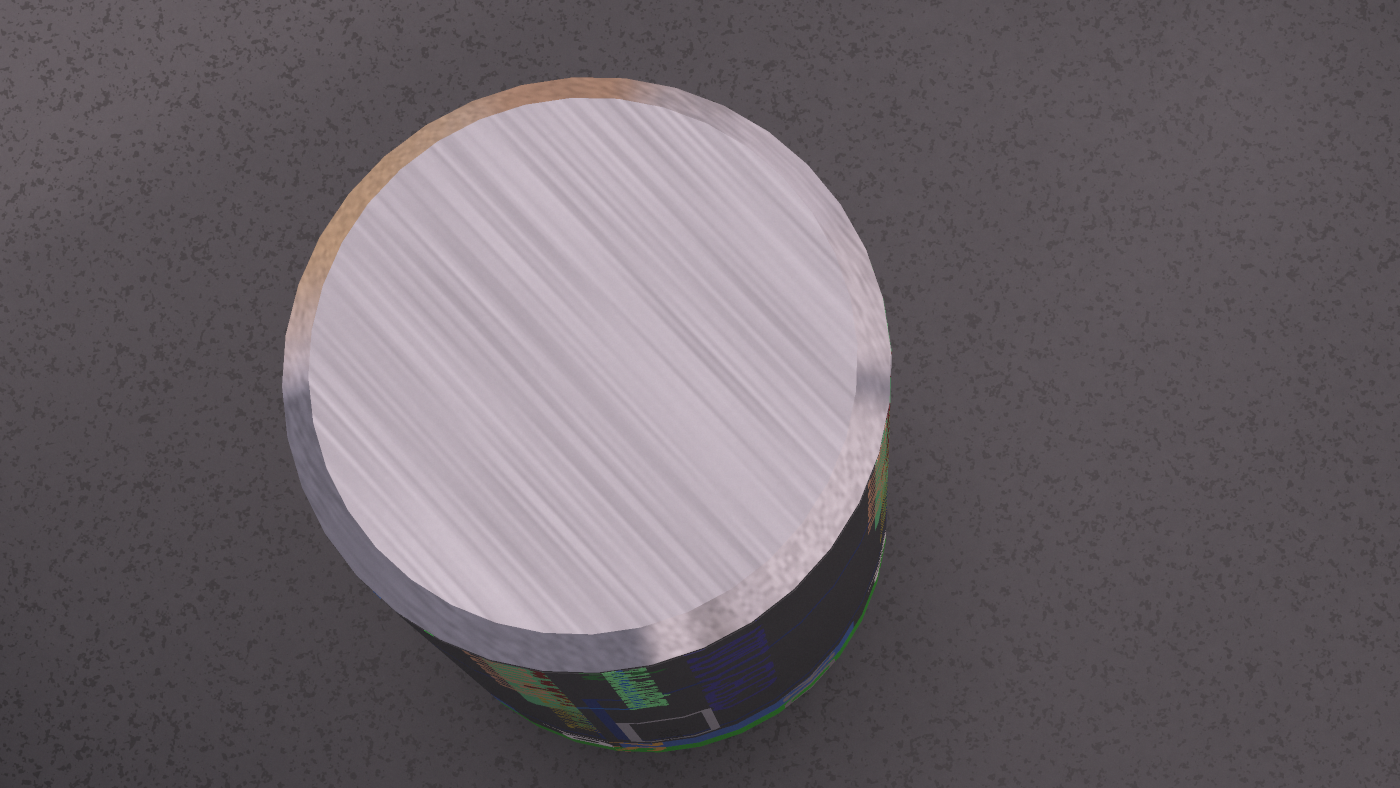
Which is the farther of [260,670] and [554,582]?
[260,670]

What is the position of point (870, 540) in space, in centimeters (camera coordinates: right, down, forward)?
(2.3, 2.0, 38.0)

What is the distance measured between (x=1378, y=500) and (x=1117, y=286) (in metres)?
0.053

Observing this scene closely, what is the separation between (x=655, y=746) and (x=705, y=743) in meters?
0.010

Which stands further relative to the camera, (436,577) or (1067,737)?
(1067,737)

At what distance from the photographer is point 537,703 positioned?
0.378 meters

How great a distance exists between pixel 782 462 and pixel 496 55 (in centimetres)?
15.1

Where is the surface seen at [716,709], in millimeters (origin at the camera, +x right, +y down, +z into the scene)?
(2, 44, 392)

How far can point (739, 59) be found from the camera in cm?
45.9

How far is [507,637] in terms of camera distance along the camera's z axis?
1.085ft

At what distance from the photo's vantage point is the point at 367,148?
1.508 feet

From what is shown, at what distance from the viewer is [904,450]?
1.455 ft

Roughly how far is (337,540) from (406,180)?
0.146 feet

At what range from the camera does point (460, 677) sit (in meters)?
0.440

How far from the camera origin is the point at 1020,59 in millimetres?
456

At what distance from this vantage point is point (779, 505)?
0.331 meters
